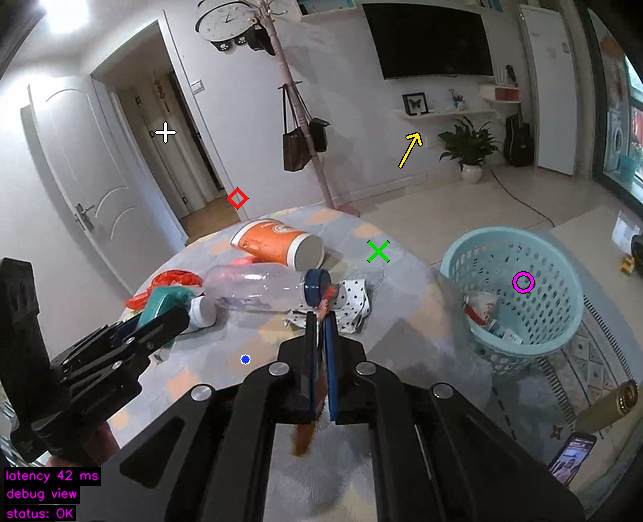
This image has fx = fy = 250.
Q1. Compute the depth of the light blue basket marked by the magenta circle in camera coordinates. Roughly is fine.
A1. That's 0.39 metres.

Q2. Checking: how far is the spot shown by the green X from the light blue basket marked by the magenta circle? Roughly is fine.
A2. About 0.37 metres.

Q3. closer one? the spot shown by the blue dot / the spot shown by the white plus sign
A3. That would be the spot shown by the blue dot.

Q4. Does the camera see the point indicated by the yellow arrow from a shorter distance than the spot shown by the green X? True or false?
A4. False

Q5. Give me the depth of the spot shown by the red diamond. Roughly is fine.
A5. Around 1.84 metres.

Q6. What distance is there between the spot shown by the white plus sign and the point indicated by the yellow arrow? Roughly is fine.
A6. It comes to 2.87 metres.

